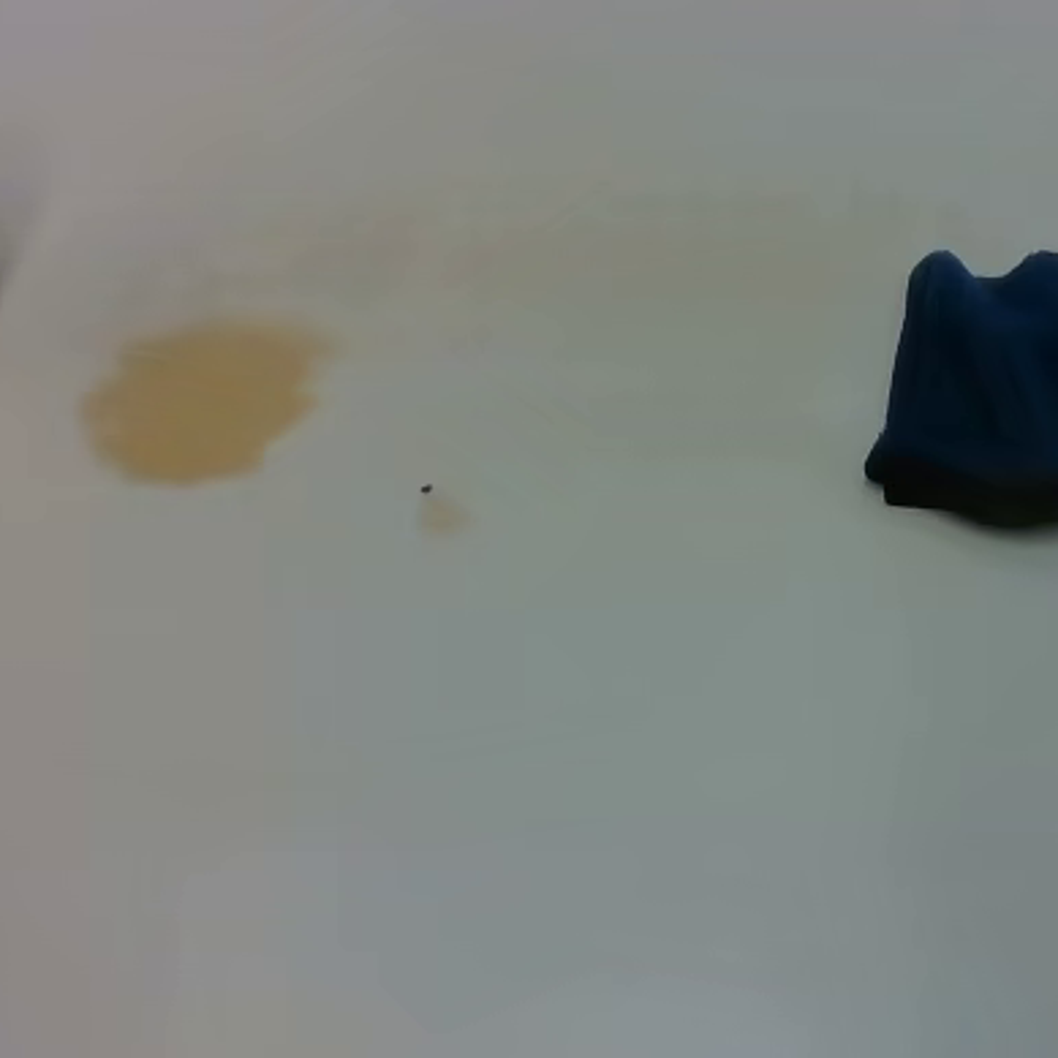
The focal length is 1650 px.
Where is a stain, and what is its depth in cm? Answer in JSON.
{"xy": [202, 401], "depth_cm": 62.5}
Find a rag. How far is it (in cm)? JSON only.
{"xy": [1024, 387], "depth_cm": 59.7}
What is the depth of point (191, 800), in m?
0.531
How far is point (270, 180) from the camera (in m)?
0.690
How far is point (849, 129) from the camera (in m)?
0.700
